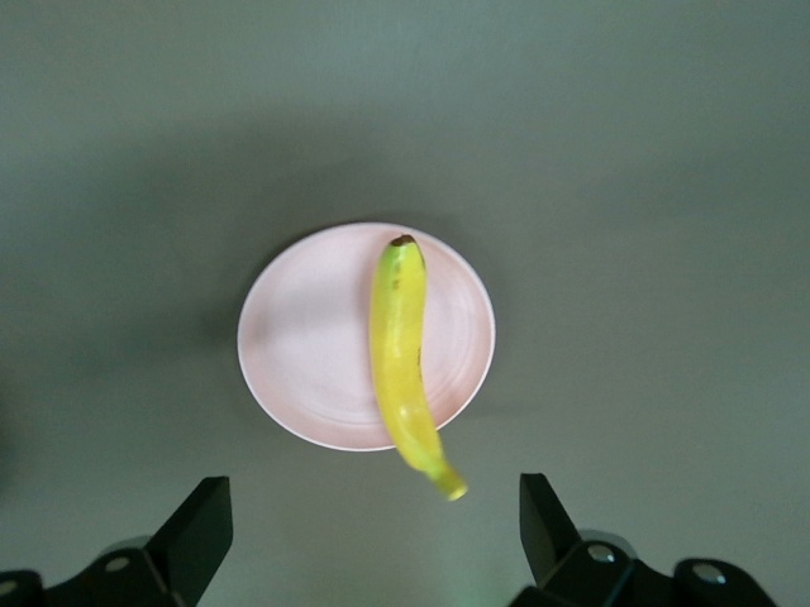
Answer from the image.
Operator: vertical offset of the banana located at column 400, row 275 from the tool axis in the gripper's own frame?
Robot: The TCP, moving up or down in the gripper frame to center on the banana located at column 400, row 275, needs to go 6.0 centimeters up.
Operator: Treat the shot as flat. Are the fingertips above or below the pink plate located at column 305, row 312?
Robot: In the shot, the fingertips are below the pink plate located at column 305, row 312.
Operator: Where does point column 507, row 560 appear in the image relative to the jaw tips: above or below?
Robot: Point column 507, row 560 appears below the jaw tips in the image.
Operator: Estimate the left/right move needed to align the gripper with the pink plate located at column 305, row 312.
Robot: The lateral move that lines the hand up with the pink plate located at column 305, row 312 is 6.6 centimeters to the left.
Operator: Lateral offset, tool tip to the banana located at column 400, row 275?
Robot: Measured sideways from the fingers, the position of the banana located at column 400, row 275 is 0.7 centimeters to the right.
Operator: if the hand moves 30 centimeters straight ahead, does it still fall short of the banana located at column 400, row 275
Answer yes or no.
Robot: no
